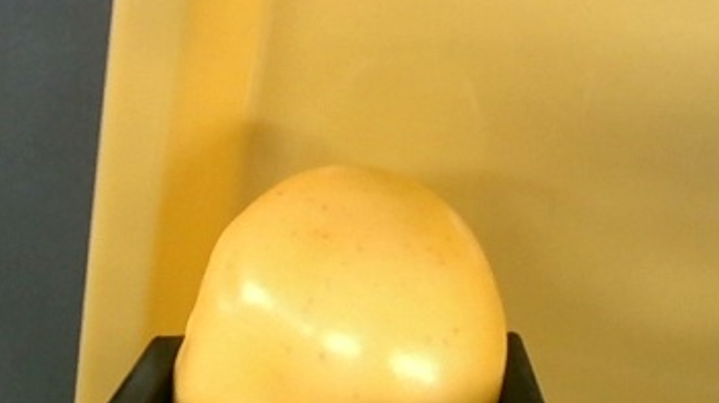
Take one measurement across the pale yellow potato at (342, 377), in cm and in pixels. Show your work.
Real size ≈ 5.1 cm
Opposite edges: (178, 370), (499, 385)
Size in the image = √((499 - 178)² + (385 - 370)²) = 321 px
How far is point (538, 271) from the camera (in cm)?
18.7
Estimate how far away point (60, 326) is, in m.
0.206
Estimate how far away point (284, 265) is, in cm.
12.1
